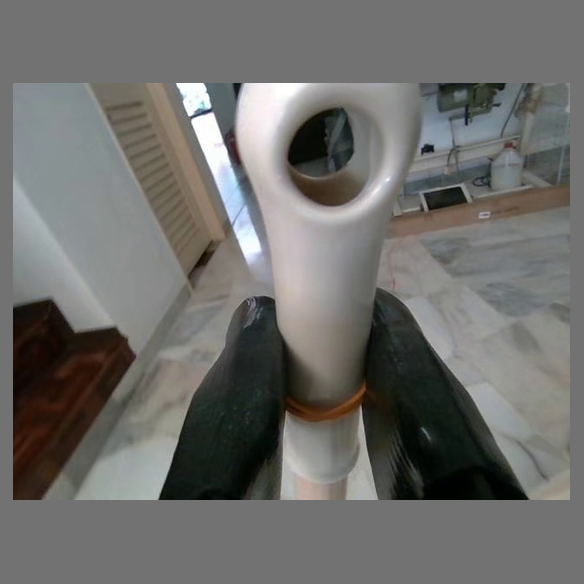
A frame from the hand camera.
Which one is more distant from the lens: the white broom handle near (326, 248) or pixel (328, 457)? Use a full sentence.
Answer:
Of the pair the white broom handle near (326, 248) and pixel (328, 457), the one farther out is pixel (328, 457).
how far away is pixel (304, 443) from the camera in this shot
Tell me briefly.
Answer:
Pixel (304, 443) sits 0.10 m from the camera.
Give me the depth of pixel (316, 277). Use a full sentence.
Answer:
From where the picture was taken, pixel (316, 277) is about 0.06 m away.
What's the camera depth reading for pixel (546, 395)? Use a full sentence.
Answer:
Seen from the camera, pixel (546, 395) lies at a depth of 0.92 m.
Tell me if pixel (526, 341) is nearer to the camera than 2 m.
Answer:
yes
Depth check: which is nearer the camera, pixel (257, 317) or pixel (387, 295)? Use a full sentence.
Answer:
The nearer to the camera, of pixel (257, 317) and pixel (387, 295), is pixel (257, 317).
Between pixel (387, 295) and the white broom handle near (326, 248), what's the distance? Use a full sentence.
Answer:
The straight-line distance between pixel (387, 295) and the white broom handle near (326, 248) is 0.06 m.
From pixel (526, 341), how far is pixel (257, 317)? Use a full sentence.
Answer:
In the real scene, pixel (526, 341) and pixel (257, 317) are separated by 1.21 m, point to point.
